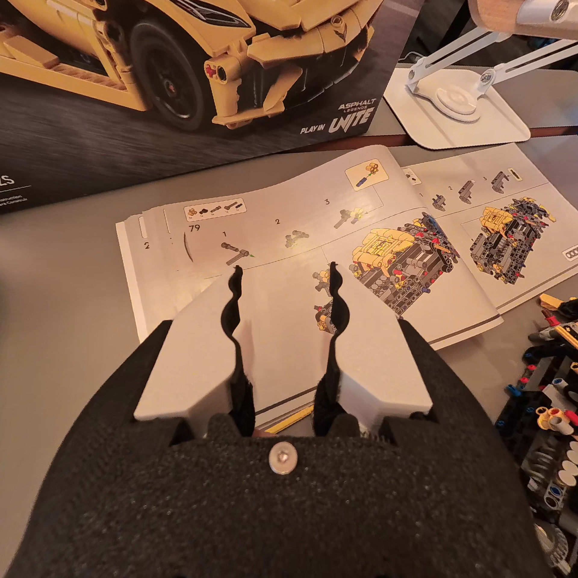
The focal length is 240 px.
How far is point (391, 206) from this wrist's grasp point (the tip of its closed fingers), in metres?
0.126

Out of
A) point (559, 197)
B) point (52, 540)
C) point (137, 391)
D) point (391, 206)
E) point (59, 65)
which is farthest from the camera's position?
point (559, 197)

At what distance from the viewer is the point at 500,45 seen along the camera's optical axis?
1.897m

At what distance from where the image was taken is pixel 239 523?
4.1 cm

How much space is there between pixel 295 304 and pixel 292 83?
187 mm

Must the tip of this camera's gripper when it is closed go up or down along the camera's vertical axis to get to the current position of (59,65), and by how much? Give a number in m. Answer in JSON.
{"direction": "up", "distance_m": 0.111}

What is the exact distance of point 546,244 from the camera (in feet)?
0.936

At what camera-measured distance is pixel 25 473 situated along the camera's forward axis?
0.138m

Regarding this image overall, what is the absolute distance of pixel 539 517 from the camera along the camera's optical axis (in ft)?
0.529

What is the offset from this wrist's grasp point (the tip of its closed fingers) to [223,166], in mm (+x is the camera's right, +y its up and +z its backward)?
(-67, 109, -92)

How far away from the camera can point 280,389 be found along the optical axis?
17.6 cm

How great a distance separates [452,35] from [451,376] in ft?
8.648

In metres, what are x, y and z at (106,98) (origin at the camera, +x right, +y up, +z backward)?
(-0.119, 0.123, -0.157)

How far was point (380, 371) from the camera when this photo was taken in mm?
72

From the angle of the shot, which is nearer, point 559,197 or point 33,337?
point 33,337

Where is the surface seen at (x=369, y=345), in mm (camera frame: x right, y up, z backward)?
(27, -19, -81)

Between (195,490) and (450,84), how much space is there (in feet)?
1.780

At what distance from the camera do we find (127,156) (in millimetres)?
194

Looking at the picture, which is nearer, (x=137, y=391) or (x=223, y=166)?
(x=137, y=391)

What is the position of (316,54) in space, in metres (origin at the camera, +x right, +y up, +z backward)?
(0.022, 0.188, -0.195)

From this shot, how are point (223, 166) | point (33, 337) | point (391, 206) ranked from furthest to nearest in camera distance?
point (223, 166) > point (391, 206) > point (33, 337)

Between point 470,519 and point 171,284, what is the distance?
19.9 centimetres

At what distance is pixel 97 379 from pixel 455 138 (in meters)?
0.474

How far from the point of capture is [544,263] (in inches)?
10.72

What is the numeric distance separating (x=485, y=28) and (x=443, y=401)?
0.306m

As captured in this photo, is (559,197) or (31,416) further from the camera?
(559,197)

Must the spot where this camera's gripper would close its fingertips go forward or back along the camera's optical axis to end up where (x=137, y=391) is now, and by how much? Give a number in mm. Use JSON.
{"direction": "back", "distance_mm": 86}
